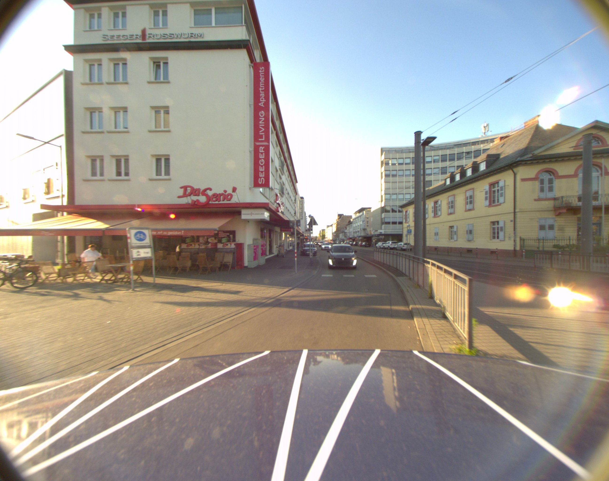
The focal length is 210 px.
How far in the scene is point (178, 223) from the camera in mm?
10685

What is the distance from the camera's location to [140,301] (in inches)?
252

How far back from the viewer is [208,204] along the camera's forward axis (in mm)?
10746

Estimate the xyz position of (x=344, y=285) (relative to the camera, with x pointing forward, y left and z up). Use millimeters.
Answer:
(8539, -1551, -1705)

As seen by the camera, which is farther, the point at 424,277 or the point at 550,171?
the point at 550,171

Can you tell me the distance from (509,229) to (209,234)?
26.8m

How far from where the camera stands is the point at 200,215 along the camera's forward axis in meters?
12.2

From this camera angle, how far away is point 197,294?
7.18m

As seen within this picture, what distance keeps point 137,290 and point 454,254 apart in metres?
29.6

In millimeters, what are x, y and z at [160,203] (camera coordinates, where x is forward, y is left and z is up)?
(12466, 8474, 2272)

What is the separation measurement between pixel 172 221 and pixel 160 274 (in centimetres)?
282

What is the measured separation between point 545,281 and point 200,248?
15930 millimetres

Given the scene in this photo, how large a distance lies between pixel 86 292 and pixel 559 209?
32.0 m

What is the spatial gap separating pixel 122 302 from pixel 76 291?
3.44 m

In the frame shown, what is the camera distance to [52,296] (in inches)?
286

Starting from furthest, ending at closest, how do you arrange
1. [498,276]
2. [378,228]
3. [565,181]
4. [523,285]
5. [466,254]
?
[378,228] → [466,254] → [565,181] → [498,276] → [523,285]

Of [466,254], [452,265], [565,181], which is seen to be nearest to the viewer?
[452,265]

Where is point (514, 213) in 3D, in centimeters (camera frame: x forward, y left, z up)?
(2038, -1986, 284)

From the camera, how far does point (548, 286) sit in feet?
24.9

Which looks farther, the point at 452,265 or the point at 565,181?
the point at 565,181

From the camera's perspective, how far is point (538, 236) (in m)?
19.4

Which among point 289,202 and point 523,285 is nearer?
point 523,285

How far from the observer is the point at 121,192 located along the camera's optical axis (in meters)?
12.5
